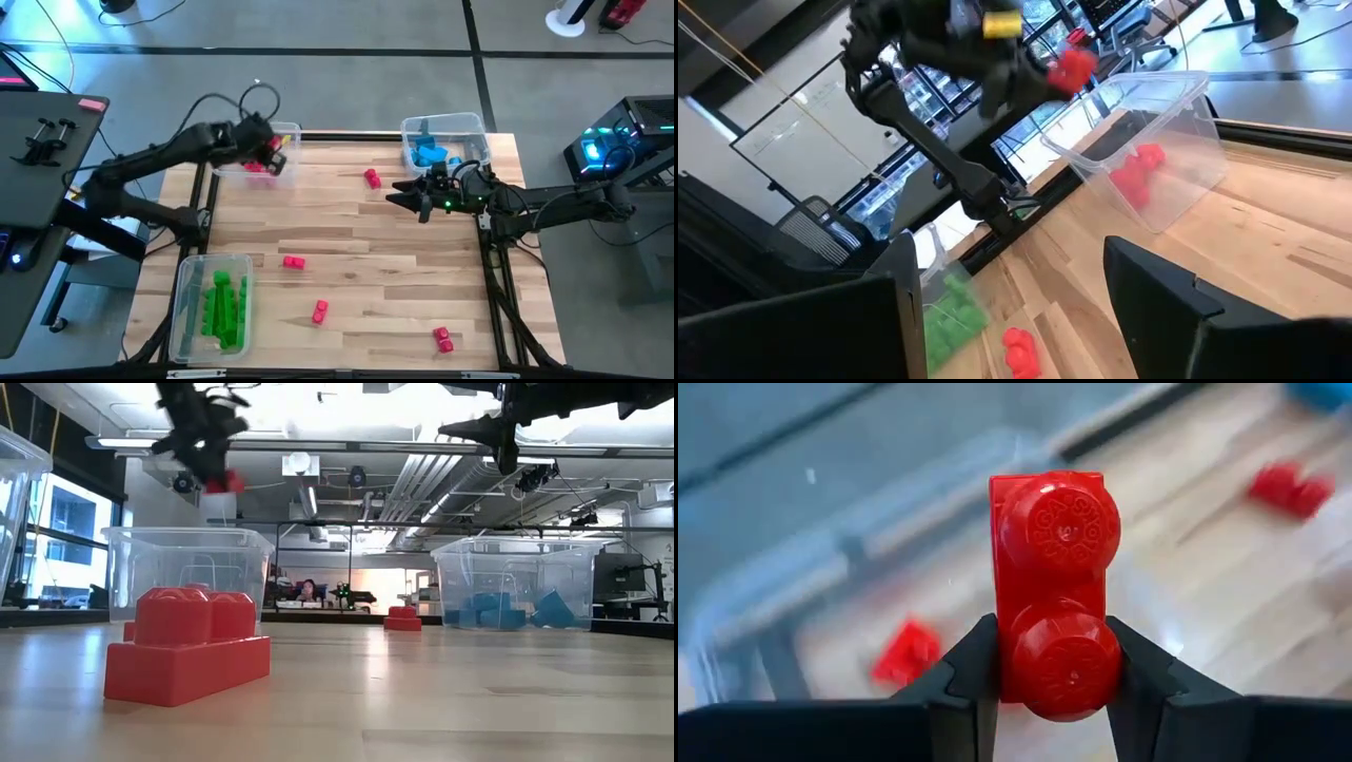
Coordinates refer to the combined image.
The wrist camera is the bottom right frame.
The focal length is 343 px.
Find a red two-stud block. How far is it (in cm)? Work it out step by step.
Pixel: (1052, 583)
Opposite edges: (1053, 471), (1061, 719)
Size in pixels = sqrt((1061 - 1053)**2 + (719 - 471)**2) = 248 px
Real size ~ 6.0 cm
Depth = focal length * real size / size in pixels = 343 * 6.0 / 248 = 8.3 cm
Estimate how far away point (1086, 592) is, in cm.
9.1
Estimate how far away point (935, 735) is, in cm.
4.4
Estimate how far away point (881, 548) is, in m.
0.387
